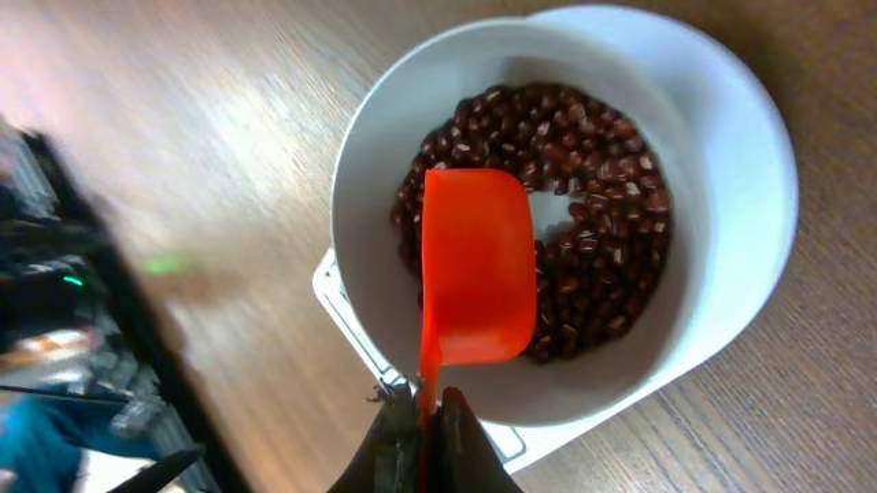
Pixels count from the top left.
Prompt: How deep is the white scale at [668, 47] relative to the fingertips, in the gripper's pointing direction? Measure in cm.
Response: 8

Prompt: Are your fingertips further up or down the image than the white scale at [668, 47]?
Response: down

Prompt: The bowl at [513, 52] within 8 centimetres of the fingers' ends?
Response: no

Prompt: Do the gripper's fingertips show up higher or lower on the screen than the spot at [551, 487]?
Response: higher

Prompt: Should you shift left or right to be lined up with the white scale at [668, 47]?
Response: right

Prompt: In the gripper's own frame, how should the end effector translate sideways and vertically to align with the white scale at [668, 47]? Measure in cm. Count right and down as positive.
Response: (7, -7)

